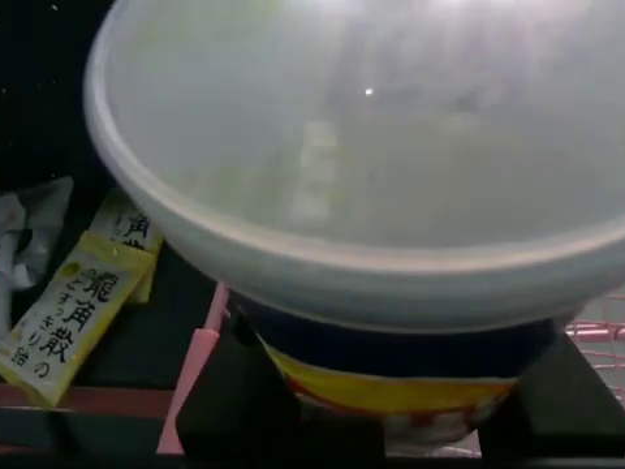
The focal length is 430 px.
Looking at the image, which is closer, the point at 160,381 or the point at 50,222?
the point at 160,381

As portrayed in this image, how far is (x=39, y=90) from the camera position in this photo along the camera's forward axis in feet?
1.73

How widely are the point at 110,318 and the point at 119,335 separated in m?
0.03

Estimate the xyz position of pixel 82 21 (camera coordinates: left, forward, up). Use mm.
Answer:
(230, 447, 215)

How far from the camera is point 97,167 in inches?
24.99

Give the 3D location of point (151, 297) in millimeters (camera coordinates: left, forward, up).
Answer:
(192, 529, -76)

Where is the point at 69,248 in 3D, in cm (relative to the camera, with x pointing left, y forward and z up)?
(33.8, 62.3, -1.9)

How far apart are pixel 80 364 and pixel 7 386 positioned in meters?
0.12

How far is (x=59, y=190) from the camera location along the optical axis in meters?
0.66

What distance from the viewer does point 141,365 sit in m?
0.48

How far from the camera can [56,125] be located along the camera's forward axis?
575mm

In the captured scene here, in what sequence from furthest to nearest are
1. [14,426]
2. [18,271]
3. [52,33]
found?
[14,426] > [18,271] > [52,33]

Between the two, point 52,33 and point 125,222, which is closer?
point 52,33

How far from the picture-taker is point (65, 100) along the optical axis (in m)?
0.54

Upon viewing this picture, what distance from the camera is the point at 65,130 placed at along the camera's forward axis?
22.79 inches

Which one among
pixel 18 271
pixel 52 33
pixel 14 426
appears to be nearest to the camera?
pixel 52 33

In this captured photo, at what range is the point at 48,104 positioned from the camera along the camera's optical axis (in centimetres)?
54.6

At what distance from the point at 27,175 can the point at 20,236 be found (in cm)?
12.6

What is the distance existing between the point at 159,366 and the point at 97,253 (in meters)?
0.18

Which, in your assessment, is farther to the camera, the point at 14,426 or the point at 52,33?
the point at 14,426

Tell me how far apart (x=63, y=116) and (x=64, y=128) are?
0.068 ft

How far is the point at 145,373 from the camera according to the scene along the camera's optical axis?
0.48 m

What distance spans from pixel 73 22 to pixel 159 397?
0.40 metres
